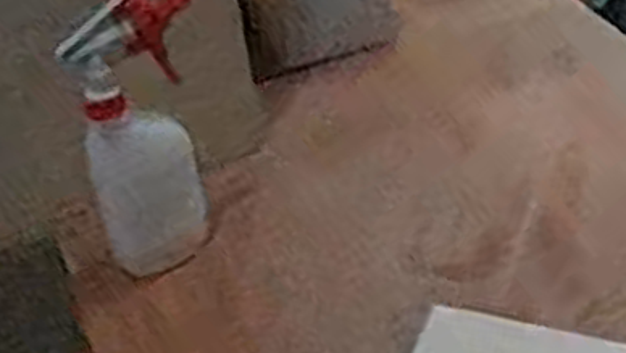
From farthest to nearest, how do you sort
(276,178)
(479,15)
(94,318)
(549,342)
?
(479,15), (276,178), (94,318), (549,342)

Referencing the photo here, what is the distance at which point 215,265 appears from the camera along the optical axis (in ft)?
2.973

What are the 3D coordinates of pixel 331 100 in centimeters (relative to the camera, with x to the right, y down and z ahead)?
(1.8, -7.5, 111.5)

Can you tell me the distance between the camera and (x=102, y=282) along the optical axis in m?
0.886

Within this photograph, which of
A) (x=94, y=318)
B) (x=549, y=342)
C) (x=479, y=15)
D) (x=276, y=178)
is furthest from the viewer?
(x=479, y=15)

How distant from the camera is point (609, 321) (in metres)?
0.909

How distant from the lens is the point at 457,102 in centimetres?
124.1

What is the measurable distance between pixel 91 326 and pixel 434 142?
429 millimetres

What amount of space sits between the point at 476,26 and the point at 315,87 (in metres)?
0.212

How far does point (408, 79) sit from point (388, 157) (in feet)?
0.308

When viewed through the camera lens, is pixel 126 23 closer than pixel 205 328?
Yes

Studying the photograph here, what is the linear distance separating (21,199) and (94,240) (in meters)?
0.067

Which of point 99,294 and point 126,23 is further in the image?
point 99,294

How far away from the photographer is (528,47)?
48.03 inches

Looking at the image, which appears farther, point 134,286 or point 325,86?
point 325,86

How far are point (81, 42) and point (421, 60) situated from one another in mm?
521

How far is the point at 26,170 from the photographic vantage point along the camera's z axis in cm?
82.1

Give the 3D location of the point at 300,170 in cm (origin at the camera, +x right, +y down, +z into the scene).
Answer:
(-1.2, -0.6, 110.2)

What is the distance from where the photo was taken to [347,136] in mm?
1123

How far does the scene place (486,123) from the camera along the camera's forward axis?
1.244 metres

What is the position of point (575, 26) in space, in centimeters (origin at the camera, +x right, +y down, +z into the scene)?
(27.9, -16.0, 121.2)

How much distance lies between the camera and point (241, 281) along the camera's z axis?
2.979 feet

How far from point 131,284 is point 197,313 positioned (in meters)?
0.059
